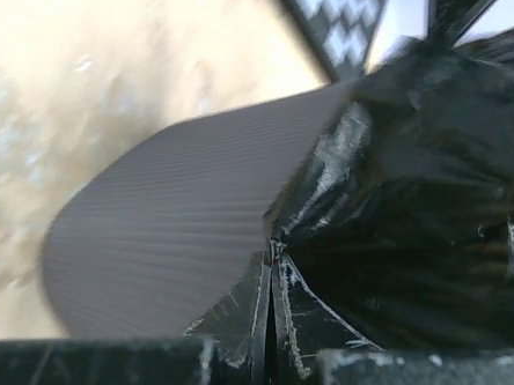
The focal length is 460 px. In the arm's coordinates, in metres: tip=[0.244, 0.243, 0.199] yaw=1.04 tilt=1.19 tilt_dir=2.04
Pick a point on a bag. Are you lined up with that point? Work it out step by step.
Bag: at (475, 189)
Spot straight below the gripper: (9, 241)
Offset right in the image ≈ 0.035 m
Offset up in the image ≈ 0.024 m
Image right, in the arm's axes = (cos(yaw), sin(yaw)) = (cos(1.04), sin(1.04)) = (0.506, 0.862)
Image up, in the arm's axes = (-sin(yaw), cos(yaw)) = (-0.862, 0.506)
Move = offset right · image right + offset up · image up = 0.035 · (0.506, 0.862) + 0.024 · (-0.862, 0.506) = (-0.003, 0.042) m
Target = tip + move = (0.244, 0.243) + (-0.003, 0.042) = (0.241, 0.285) m
Length of the move = √((-0.003)² + 0.042²) = 0.042 m
Lined up (within 0.02 m)? 0.042 ≥ 0.02, so no
